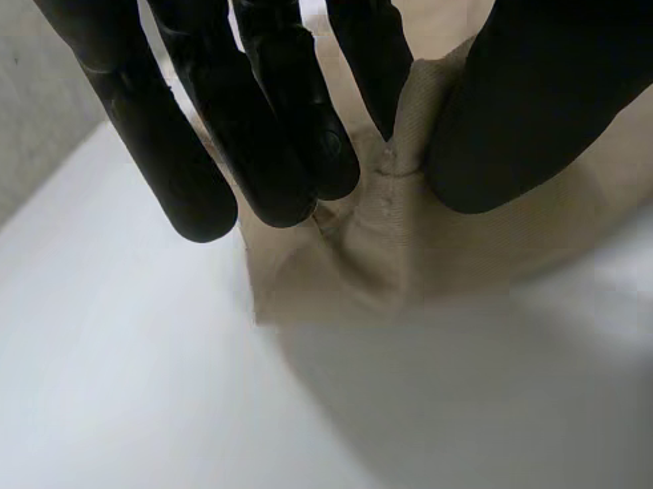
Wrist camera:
Tell me if point (69, 121) is beyond 1100 millimeters from the camera.
Answer:
No.
Can you tell how far point (47, 178) is from the camera? Give it in mm. Answer in a sentence.
Answer:
I'd estimate 570 millimeters.
Say the depth of point (84, 170). Give it in mm. Tell me briefly.
Answer:
About 514 millimeters.
Tell me if point (53, 201) is beyond 300 millimeters from the camera.
Answer:
Yes.
Can you tell how far point (23, 186) is from the camera? Give it in mm. Tell me briefly.
Answer:
563 millimeters.
